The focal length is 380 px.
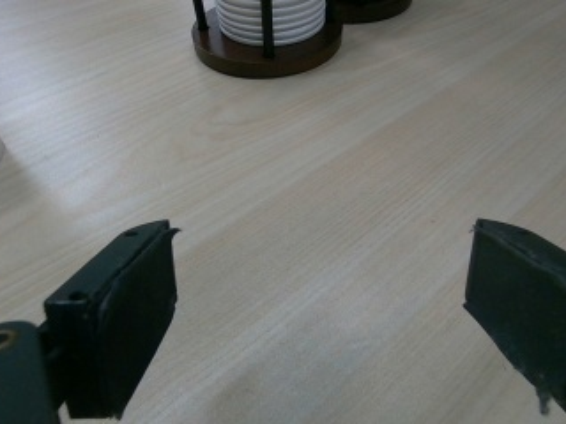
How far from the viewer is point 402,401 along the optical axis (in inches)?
4.71

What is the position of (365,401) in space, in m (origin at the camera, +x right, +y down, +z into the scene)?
(0.026, 0.060, 0.120)

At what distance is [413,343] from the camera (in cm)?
13.2

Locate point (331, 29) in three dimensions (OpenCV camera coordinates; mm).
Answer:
(34, -128, 265)

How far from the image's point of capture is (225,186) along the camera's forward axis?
7.32 inches

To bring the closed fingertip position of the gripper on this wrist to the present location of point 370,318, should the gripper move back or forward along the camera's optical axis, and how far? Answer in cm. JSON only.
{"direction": "forward", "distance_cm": 2.6}

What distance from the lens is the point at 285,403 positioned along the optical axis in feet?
0.397

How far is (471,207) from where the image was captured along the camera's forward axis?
17.0 centimetres

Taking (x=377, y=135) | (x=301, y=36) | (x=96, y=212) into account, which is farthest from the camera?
(x=301, y=36)

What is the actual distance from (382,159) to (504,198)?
59 millimetres

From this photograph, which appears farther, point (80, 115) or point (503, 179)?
point (80, 115)

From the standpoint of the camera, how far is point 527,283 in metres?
0.072

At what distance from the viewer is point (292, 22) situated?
0.241 meters

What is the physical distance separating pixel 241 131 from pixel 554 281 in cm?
17.3

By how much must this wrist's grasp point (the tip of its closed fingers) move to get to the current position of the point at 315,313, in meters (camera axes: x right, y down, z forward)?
(-0.001, 0.031, 0.029)

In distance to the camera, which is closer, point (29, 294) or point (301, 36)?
point (29, 294)

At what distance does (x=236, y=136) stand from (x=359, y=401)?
0.144 metres

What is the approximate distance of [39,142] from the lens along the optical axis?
0.704 ft

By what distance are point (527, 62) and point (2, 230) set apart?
31.9 centimetres

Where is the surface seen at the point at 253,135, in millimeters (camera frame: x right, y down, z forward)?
(-16, -42, 211)

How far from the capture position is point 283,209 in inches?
6.88

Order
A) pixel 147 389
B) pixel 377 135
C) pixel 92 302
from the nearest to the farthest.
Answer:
pixel 92 302 → pixel 147 389 → pixel 377 135

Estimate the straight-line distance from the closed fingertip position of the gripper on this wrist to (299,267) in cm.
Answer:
4.5

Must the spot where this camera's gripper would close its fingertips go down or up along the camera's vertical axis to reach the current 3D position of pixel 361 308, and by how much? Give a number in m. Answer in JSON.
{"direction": "down", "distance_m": 0.029}

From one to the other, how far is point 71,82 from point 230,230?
0.174 metres

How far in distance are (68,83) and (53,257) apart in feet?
0.479

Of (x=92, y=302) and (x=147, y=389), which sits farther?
(x=147, y=389)
